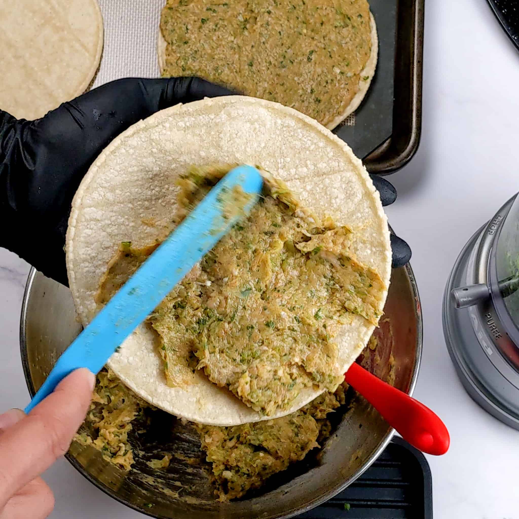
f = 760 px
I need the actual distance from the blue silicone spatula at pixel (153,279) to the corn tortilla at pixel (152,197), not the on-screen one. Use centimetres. 5.2 centimetres
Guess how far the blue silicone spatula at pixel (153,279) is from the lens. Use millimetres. 332 millimetres
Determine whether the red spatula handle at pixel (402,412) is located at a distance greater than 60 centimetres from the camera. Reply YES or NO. NO
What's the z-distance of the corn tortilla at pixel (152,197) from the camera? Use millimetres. 366 millimetres
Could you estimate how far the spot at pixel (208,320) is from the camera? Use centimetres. 37.5 centimetres
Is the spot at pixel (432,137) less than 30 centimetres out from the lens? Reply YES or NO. NO
